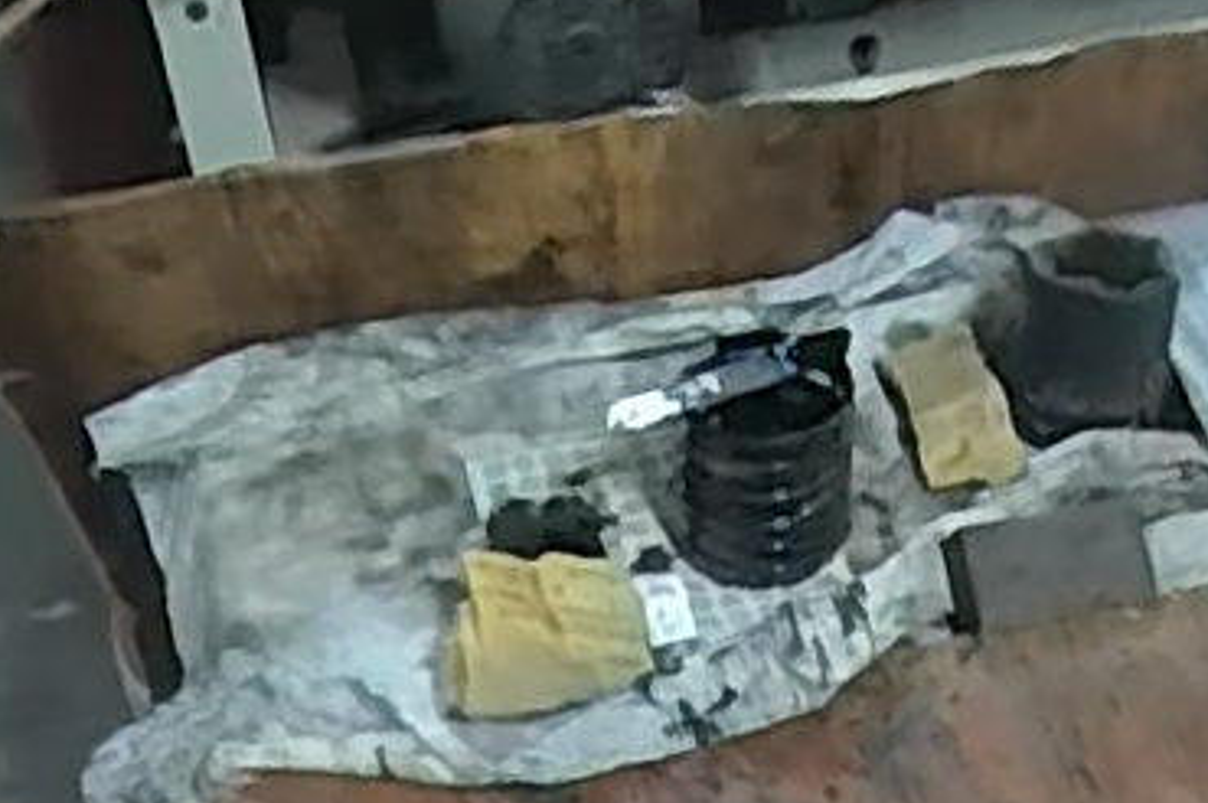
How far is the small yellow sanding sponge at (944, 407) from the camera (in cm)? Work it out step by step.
Edges: (923, 331), (986, 486)
Physical size ≈ 6.6 cm
Size in pixels = √((986 − 923)² + (486 − 331)²) = 167 px
Focal length ≈ 1940 px
Distance from the camera = focal length × physical size ÷ size in pixels = 1940 × 6.6 ÷ 167 = 76.7 cm
